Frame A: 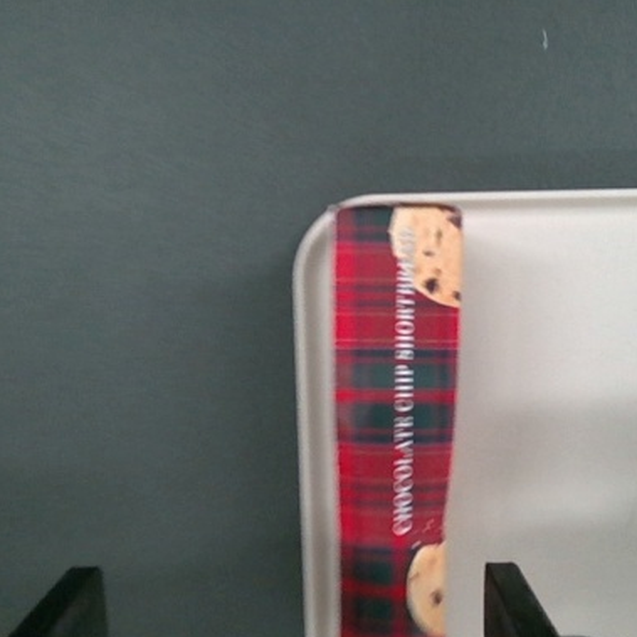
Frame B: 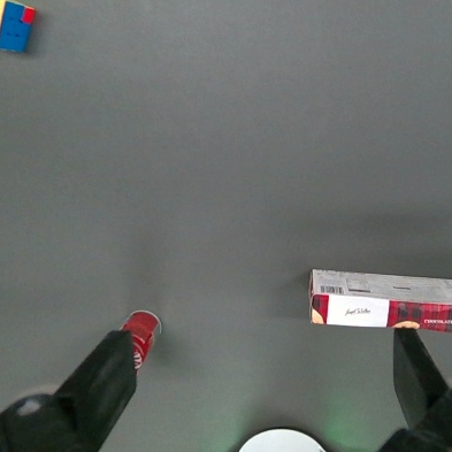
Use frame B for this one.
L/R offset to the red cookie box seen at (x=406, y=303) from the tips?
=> Right by 15.1 centimetres
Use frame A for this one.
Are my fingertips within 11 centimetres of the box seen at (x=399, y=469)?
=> Yep
